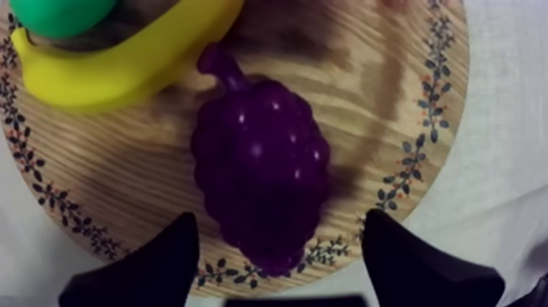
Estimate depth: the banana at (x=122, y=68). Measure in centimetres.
13.7 cm.
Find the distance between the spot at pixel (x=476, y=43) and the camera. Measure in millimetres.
Roughly 180 mm.
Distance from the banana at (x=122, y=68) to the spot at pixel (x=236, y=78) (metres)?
Somewhere around 0.057 m.
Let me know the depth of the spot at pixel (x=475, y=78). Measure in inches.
Depth: 7.4 in.
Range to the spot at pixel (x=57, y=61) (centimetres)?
It's roughly 13.6 cm from the lens.
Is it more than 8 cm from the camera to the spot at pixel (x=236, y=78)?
Yep.
